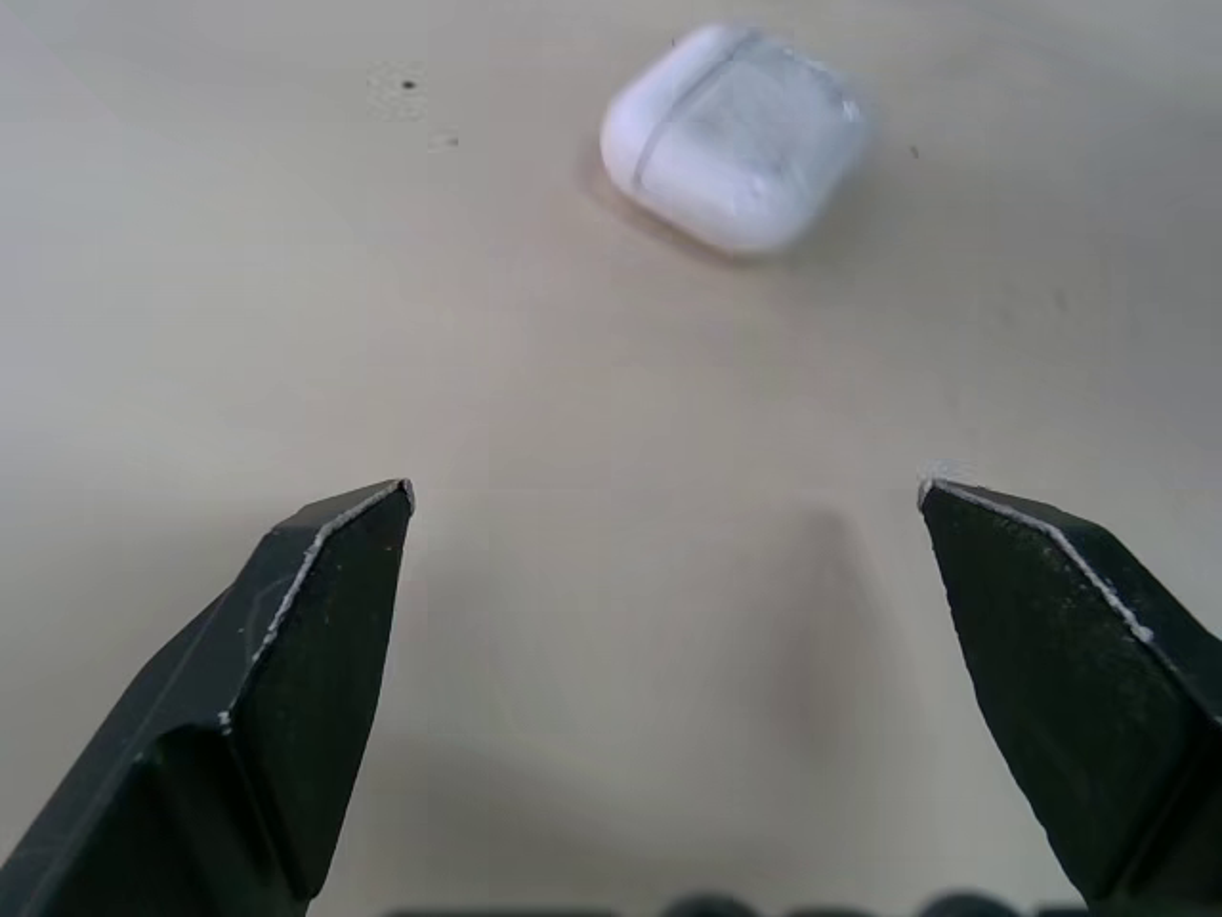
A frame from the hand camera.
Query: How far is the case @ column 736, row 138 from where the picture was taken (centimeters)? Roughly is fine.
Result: The distance from the camera to the case @ column 736, row 138 is 14cm.
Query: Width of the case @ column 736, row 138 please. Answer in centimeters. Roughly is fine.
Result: The span of the case @ column 736, row 138 from edge to edge is 4cm.
